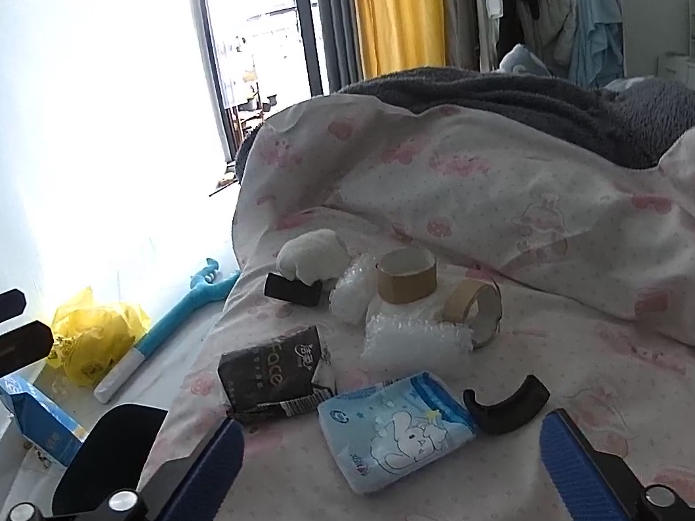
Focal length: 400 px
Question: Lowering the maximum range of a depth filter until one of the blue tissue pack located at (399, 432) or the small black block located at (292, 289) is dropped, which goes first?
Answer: The small black block.

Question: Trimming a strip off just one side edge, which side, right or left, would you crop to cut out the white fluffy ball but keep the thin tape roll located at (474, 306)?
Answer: Left.

